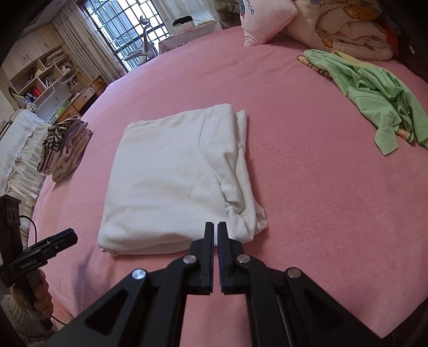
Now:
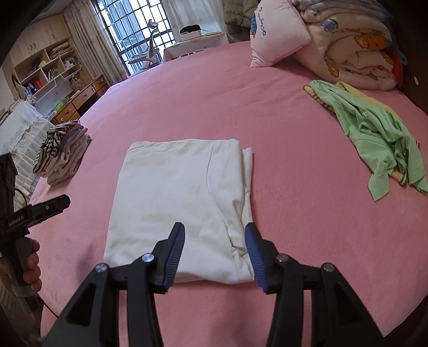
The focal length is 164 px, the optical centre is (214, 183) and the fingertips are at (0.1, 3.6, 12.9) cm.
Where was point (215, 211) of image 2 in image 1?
[207, 168]
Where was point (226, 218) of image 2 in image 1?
[218, 173]
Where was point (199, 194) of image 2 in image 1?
[191, 156]
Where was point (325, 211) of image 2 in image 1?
[331, 164]
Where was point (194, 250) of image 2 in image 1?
[184, 211]
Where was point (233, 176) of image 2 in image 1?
[224, 133]
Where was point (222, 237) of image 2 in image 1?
[215, 193]
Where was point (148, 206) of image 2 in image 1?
[141, 176]
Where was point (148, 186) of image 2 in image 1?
[142, 158]
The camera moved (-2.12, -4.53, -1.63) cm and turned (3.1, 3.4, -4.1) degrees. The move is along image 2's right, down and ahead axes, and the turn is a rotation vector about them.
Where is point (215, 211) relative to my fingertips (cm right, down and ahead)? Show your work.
Match in image 1: (207, 168)
Lens distortion: small
With the camera's turn undone = (207, 168) rotated by (-3.1, -3.4, 4.1) degrees = (198, 176)
Parallax in y = 176 - 211 = -35 px
Pixels from centre = 176 - 183 = -7 px
Depth = (focal length * move down - pixels from centre * move ahead) / parallax = (164 * (-4.53) - (-7) * (-1.63)) / (-35) = (-742.92 - 11.41) / (-35) = -754.33 / (-35) = 21.6 cm
Right of the camera = (x - centre x) * depth / focal length = (215 - 214) * 21.6 / 164 = 0.1 cm
Down from the camera = (y - centre y) * depth / focal length = (211 - 183) * 21.6 / 164 = 3.7 cm
Offset = (right, down, depth) - fingertips = (0.1, 3.7, 21.6) - (0.1, 3.6, 12.9) = (0.0, 0.1, 8.7) cm
Would the fingertips close on that exact spot? no
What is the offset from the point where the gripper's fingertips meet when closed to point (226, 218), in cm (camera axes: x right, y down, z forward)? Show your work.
Match in image 1: (218, 173)
Lens distortion: small
With the camera's turn undone = (218, 173) rotated by (-3.1, -3.4, 4.1) degrees = (209, 182)
Parallax in y = 182 - 218 = -36 px
Pixels from centre = 182 - 183 = -1 px
Depth = (focal length * move down - pixels from centre * move ahead) / parallax = (164 * (-4.53) - (-1) * (-1.63)) / (-36) = (-742.92 - 1.63) / (-36) = -744.55 / (-36) = 20.7 cm
Right of the camera = (x - centre x) * depth / focal length = (226 - 214) * 20.7 / 164 = 1.5 cm
Down from the camera = (y - centre y) * depth / focal length = (218 - 183) * 20.7 / 164 = 4.4 cm
Offset = (right, down, depth) - fingertips = (1.5, 4.4, 20.7) - (0.1, 3.6, 12.9) = (1.4, 0.8, 7.8) cm
Would the fingertips close on that exact spot? no
